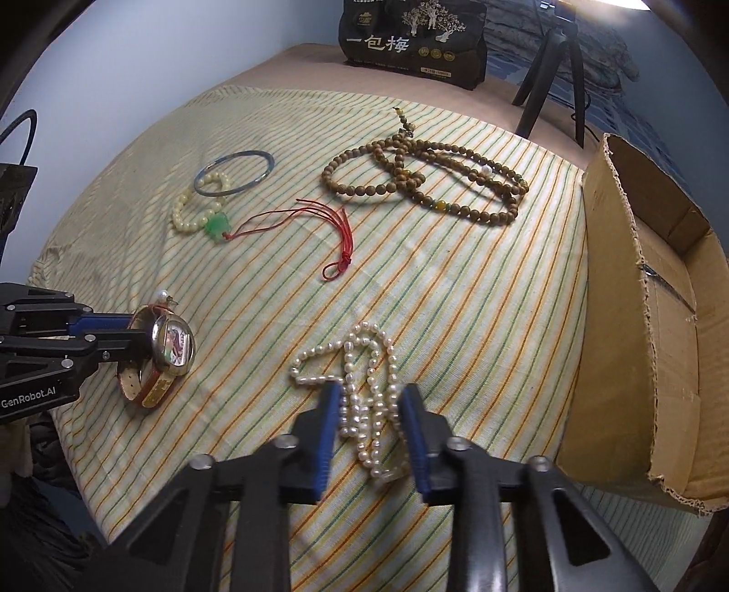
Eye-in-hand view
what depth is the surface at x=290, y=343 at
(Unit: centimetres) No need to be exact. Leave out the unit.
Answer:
13
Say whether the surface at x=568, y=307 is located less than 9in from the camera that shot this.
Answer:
Yes.
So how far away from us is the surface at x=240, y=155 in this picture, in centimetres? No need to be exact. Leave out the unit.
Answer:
21
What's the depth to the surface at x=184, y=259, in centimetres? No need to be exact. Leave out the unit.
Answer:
16
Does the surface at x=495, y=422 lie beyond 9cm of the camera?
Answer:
Yes.
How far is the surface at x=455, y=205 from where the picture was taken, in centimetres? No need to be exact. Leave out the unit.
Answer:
16
